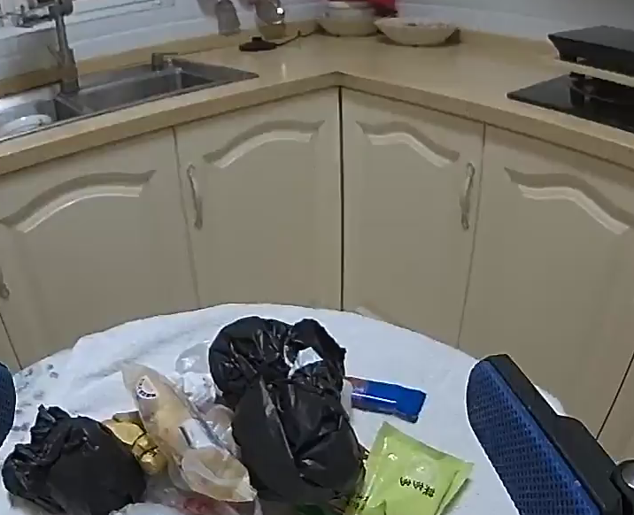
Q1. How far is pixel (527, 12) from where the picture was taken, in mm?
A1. It's 1268 mm away.

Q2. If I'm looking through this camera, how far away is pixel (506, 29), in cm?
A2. I'd estimate 133.8 cm.

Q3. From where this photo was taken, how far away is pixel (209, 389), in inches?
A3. That's 16.7 in.

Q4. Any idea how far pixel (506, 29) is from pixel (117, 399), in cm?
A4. 135.2 cm or so.

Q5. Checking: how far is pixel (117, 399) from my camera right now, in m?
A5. 0.441 m from the camera.

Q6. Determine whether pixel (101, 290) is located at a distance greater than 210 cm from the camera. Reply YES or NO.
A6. NO

